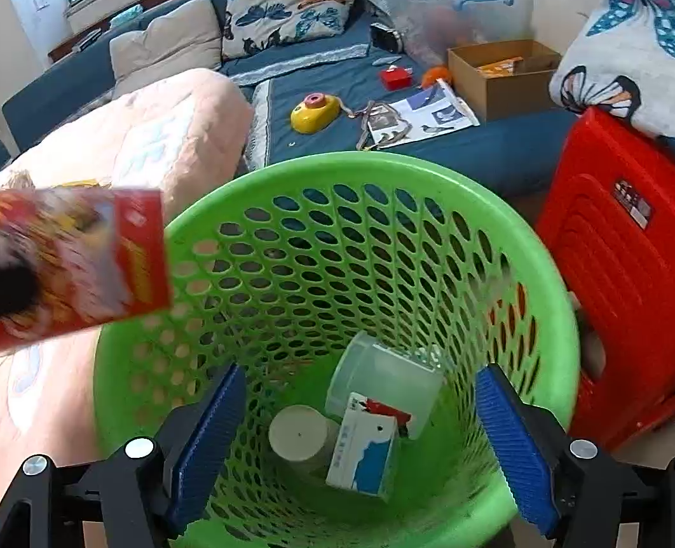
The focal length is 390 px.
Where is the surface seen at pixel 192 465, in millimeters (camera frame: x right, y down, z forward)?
(-32, 41, 74)

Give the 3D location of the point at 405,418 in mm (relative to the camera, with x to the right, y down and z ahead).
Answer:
(58, 125, 319)

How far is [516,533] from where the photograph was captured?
30.4 centimetres

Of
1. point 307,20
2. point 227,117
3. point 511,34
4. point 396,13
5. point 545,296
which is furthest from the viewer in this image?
point 307,20

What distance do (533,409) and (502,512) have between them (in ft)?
0.214

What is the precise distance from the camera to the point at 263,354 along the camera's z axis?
0.365 metres

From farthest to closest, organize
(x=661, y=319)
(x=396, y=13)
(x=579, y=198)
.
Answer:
(x=396, y=13), (x=579, y=198), (x=661, y=319)

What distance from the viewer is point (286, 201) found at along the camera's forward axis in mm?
298

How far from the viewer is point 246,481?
10.47 inches

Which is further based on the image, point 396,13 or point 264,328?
point 396,13

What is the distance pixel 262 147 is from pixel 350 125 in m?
0.219

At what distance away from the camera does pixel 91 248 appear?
0.130 metres

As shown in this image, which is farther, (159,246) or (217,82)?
(217,82)

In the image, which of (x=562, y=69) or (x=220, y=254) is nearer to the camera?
(x=220, y=254)

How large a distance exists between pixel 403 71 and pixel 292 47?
0.705 metres

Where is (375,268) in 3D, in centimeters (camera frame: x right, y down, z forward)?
(3.3, -0.4, 33.9)

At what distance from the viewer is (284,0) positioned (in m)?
1.407

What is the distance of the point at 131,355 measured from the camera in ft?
0.714

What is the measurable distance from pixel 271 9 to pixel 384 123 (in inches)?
42.49

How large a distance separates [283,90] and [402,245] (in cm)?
97.9

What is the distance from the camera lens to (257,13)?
1.429 m

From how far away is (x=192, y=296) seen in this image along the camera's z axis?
27.9cm

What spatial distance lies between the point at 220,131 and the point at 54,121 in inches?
81.80
